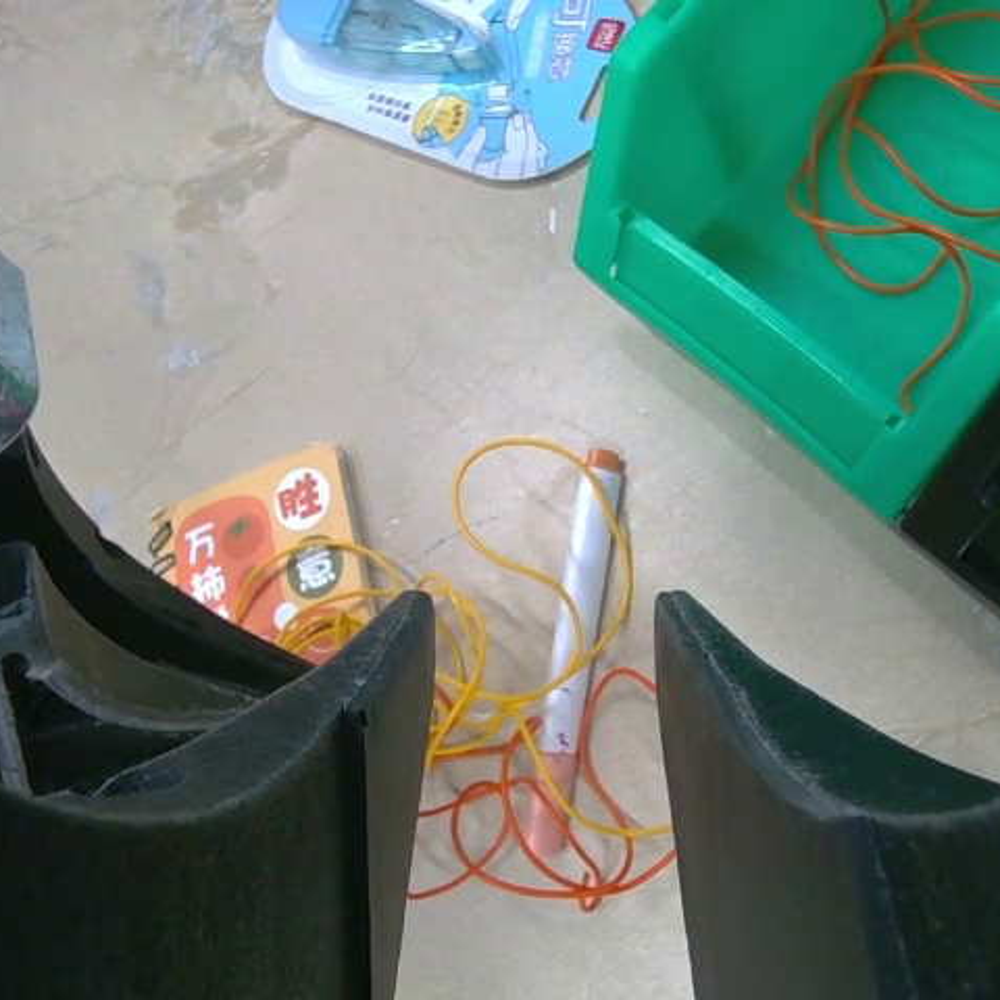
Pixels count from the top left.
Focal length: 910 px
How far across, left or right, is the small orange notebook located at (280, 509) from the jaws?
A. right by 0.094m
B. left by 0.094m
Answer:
B
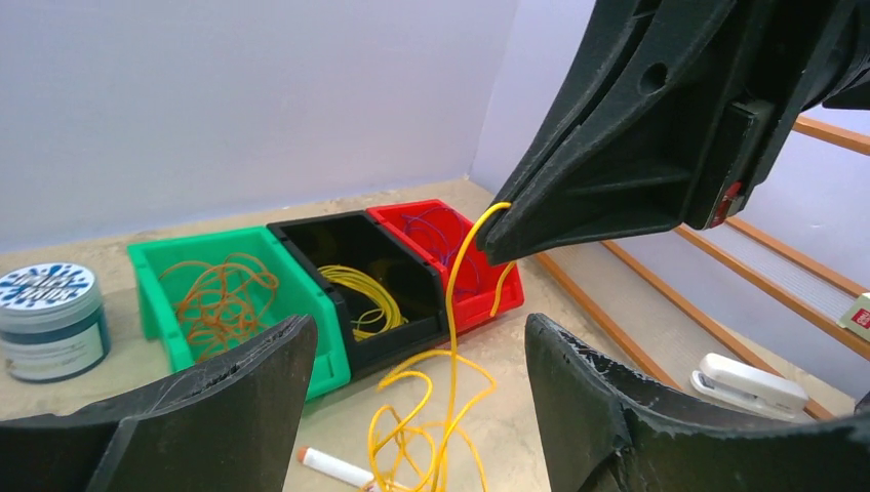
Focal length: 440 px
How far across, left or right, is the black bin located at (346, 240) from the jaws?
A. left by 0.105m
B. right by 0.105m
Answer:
A
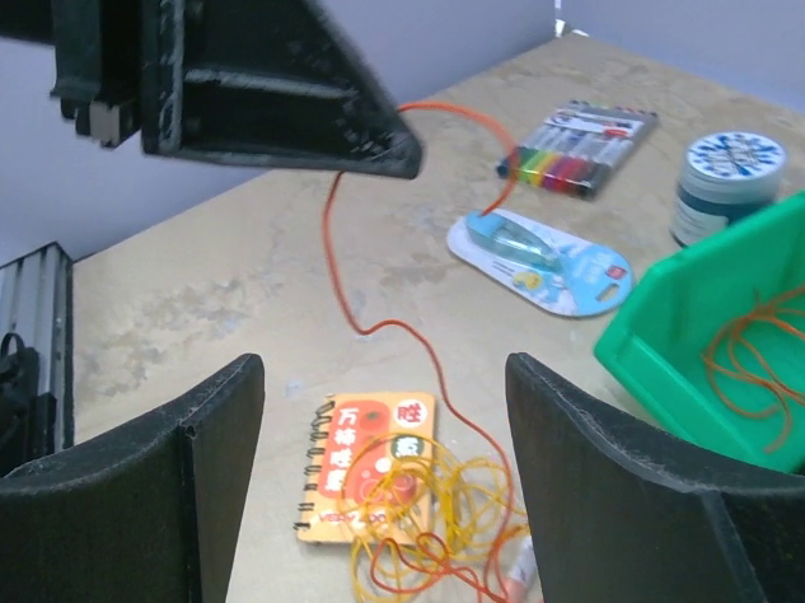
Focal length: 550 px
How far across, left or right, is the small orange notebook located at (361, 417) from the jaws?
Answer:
Left by 0.017m
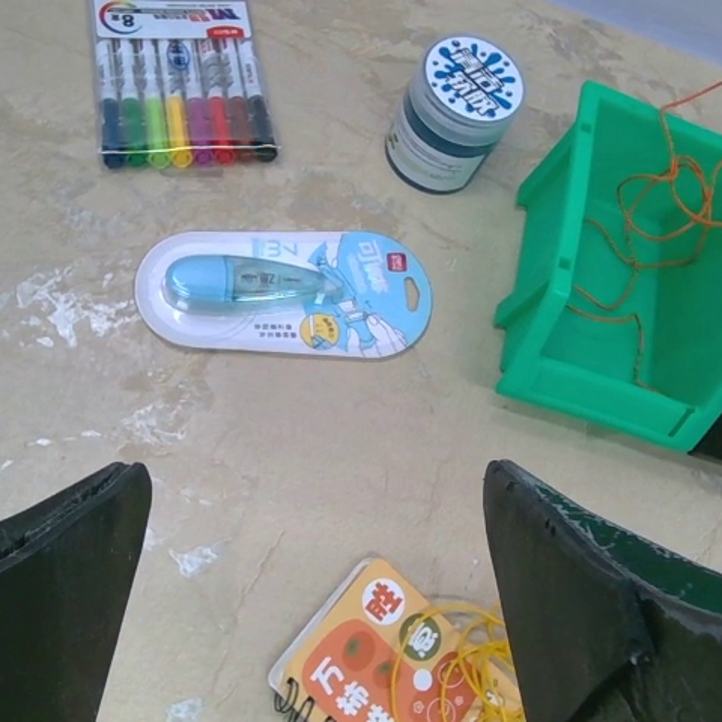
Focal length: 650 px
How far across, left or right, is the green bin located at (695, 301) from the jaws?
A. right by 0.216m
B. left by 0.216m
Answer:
A
